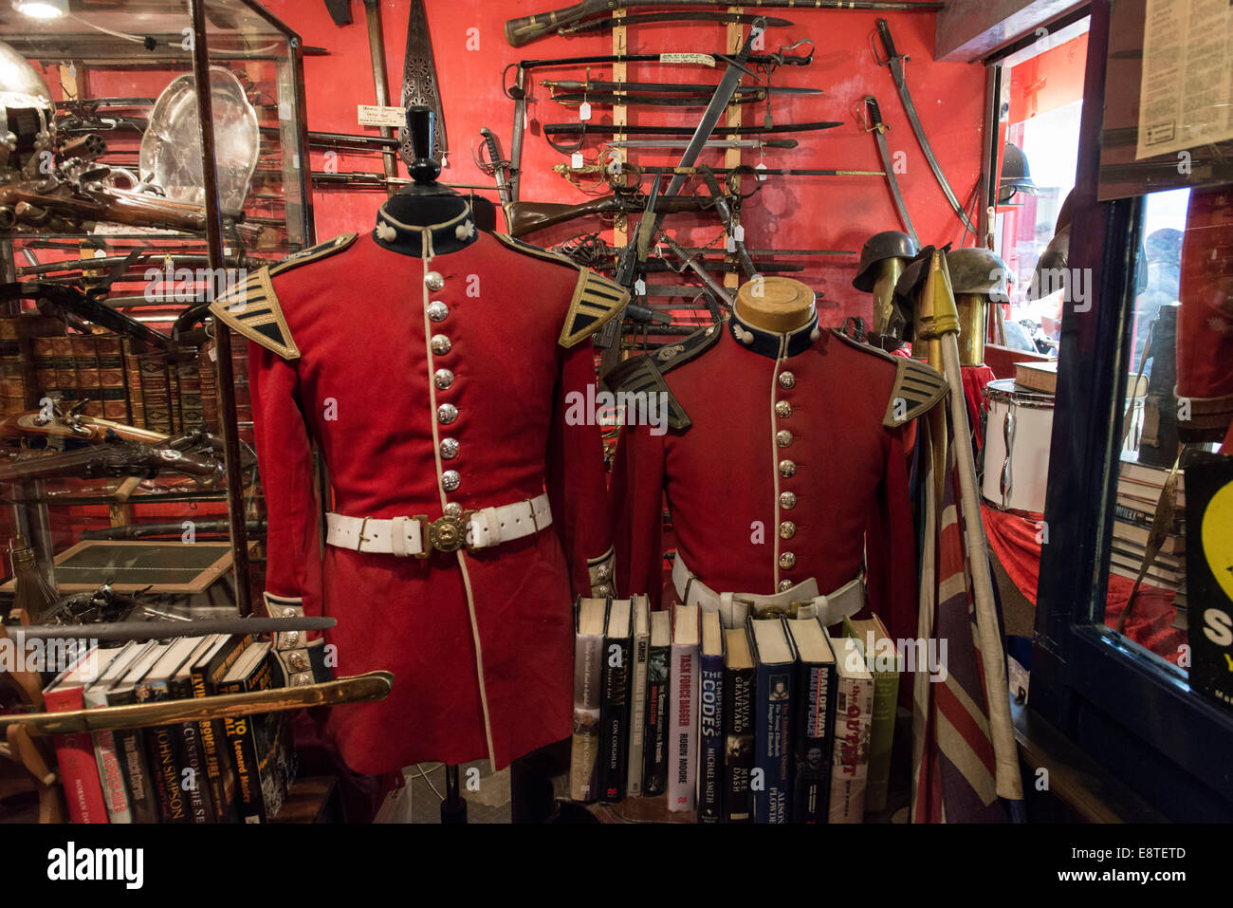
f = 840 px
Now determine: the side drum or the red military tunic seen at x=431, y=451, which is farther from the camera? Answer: side drum
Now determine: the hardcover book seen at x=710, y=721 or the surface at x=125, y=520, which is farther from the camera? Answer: surface at x=125, y=520
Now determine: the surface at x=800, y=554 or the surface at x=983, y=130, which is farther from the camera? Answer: surface at x=983, y=130
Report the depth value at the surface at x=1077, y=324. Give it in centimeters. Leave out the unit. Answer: 125
